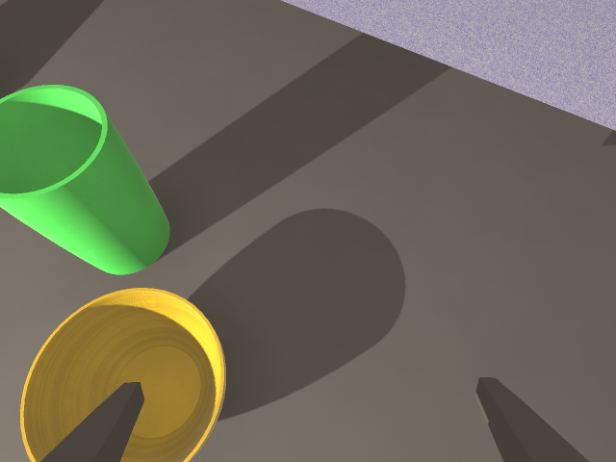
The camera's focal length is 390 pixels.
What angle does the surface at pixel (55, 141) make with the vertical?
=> 1 degree
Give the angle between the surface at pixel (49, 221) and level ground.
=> 89 degrees
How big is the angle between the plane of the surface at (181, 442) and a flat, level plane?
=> 54 degrees
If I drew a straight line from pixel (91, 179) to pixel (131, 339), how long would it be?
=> 10 centimeters
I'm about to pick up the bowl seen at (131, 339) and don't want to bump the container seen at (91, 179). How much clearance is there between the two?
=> 3 centimeters
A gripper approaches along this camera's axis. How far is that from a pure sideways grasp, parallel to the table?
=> 64 degrees
